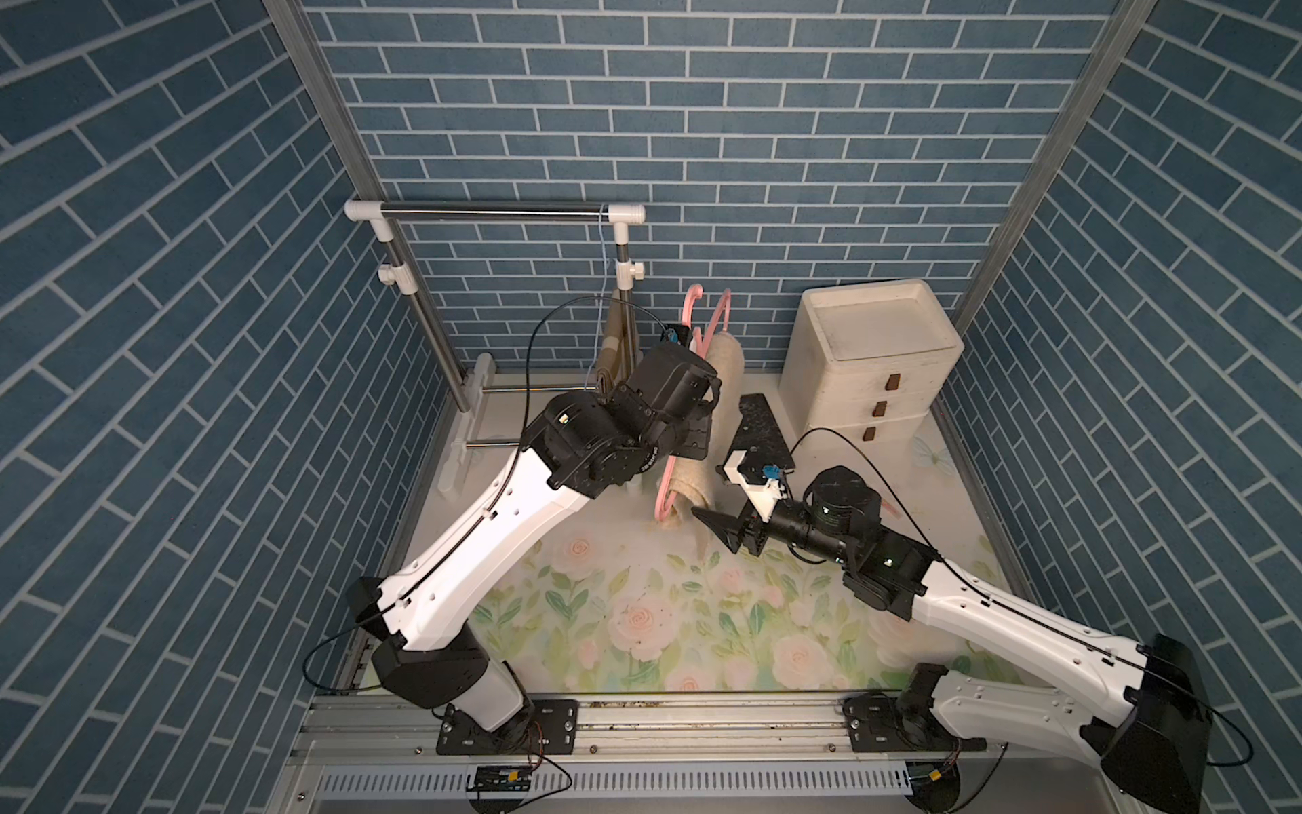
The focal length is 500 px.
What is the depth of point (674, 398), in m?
0.451
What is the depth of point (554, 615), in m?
0.862
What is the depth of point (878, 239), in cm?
100.2
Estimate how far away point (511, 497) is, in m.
0.404
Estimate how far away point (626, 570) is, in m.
0.911
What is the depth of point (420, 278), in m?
1.052
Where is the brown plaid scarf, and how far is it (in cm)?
(623, 341), 93.9 cm
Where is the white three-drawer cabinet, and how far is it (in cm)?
(864, 364), 90.9 cm
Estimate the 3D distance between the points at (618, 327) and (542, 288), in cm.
29.0
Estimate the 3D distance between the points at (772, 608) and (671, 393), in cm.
57.7
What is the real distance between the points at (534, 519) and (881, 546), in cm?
39.4
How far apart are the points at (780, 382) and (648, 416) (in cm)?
78.8
